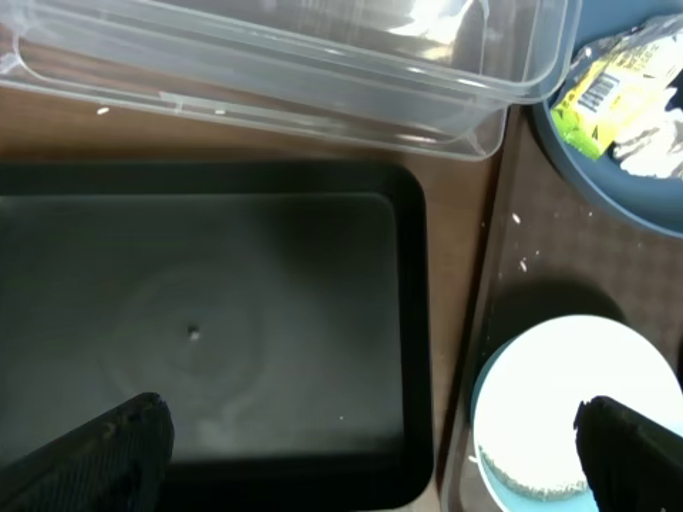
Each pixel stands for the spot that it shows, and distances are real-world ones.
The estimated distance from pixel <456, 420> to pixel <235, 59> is 240 millimeters.
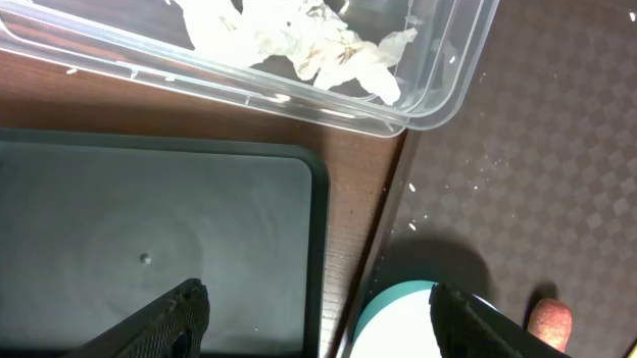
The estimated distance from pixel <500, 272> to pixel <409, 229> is 86 millimeters.
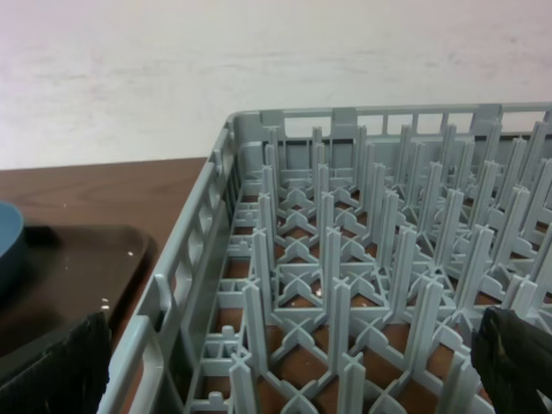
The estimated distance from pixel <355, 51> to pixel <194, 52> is 234 millimeters.
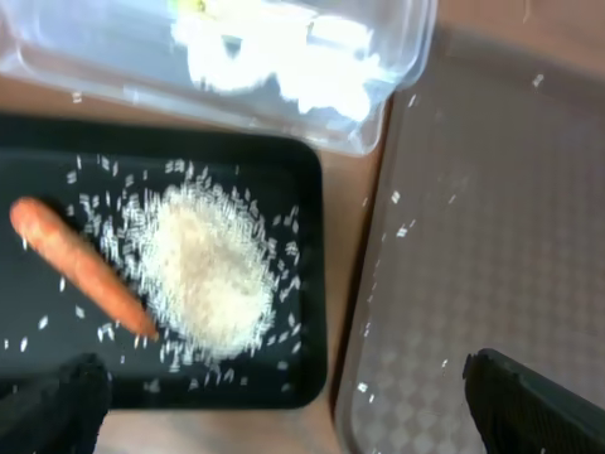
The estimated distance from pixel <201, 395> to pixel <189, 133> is 181 millimeters.
